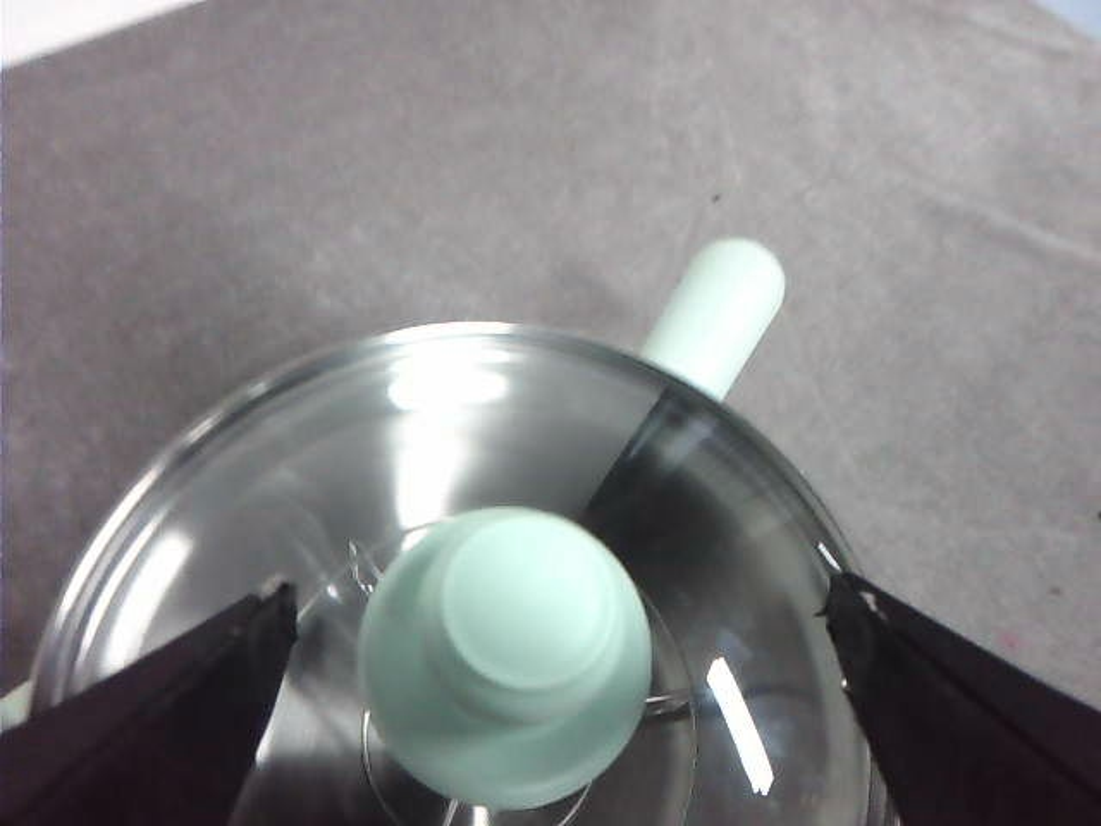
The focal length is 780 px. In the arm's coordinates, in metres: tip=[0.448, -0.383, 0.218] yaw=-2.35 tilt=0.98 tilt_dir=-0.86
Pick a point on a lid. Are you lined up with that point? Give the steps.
Lid: at (322, 472)
Where the gripper would land if lowered straight down: (569, 601)
Offset right in the image ≈ -0.051 m
Offset up in the image ≈ 0.044 m
Image right, in the arm's axes = (cos(yaw), sin(yaw)) = (cos(-2.35), sin(-2.35)) = (-0.703, -0.711)
Image up, in the arm's axes = (-sin(yaw), cos(yaw)) = (0.711, -0.703)
Move = offset right × image right + offset up × image up = -0.051 × (-0.703, -0.711) + 0.044 × (0.711, -0.703) = (0.067, 0.005) m
Goal = tip + move = (0.448, -0.383) + (0.067, 0.005) = (0.515, -0.378) m
Distance to move = √(0.067² + 0.005²) = 0.067 m
Lined up (within 0.02 m)? 0.067 ≥ 0.02, so no
